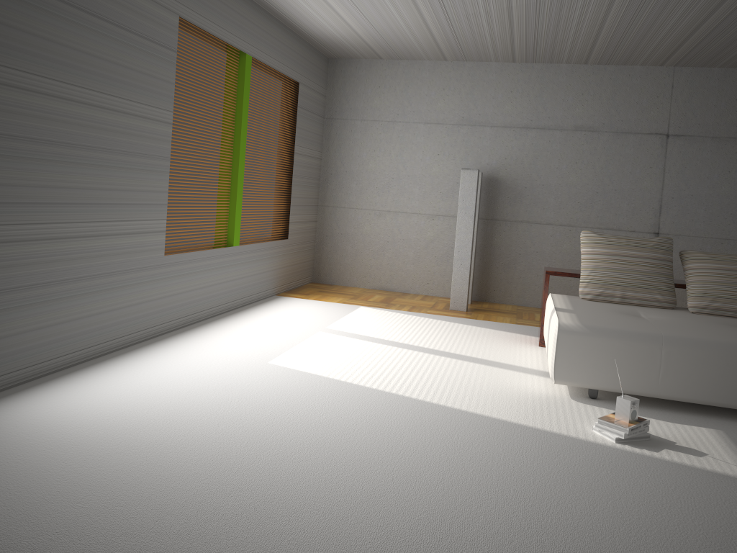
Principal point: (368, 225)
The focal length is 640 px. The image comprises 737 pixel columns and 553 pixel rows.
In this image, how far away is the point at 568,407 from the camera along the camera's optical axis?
4.18 metres

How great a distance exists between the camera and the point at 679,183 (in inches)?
308

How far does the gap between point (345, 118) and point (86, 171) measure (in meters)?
5.00

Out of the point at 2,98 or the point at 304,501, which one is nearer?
the point at 304,501

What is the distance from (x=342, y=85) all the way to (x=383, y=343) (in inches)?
174

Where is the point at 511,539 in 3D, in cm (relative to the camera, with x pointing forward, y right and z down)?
(246, 55, 121)

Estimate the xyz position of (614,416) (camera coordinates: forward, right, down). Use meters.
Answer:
(3.75, 1.45, 1.13)

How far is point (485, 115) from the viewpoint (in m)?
8.36

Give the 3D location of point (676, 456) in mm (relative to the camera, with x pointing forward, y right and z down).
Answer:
(3451, 1673, 1254)

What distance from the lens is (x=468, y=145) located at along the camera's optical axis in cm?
842

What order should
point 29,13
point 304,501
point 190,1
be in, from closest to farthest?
point 304,501, point 29,13, point 190,1

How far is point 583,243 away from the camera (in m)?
5.82

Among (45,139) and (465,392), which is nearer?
(45,139)

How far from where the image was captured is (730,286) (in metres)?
5.24

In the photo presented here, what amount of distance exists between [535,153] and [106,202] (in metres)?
5.55

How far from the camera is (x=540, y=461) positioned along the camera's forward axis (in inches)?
128

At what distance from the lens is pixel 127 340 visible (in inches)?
189

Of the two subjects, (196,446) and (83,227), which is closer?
(196,446)

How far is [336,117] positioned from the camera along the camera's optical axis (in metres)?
8.84

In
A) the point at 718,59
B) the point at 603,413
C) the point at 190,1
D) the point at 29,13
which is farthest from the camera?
the point at 718,59

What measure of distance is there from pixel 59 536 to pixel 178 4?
404cm

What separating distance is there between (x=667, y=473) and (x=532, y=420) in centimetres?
82

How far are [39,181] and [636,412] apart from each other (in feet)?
12.4
